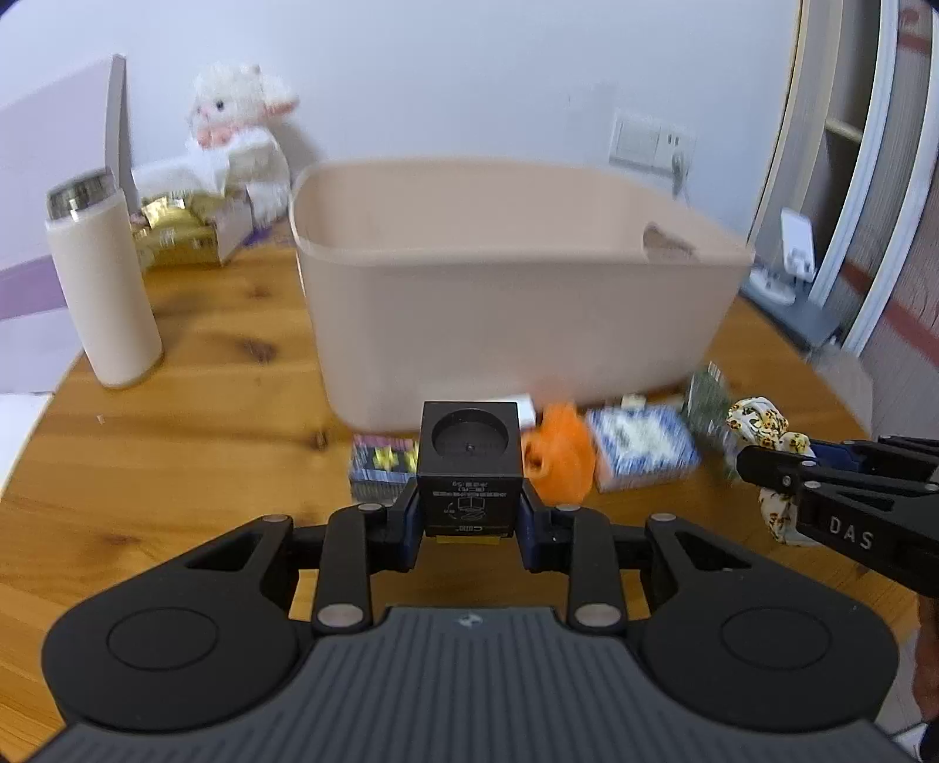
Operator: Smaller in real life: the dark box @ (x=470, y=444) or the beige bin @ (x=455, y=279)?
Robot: The dark box
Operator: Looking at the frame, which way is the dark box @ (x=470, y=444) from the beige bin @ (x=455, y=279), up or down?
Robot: Down
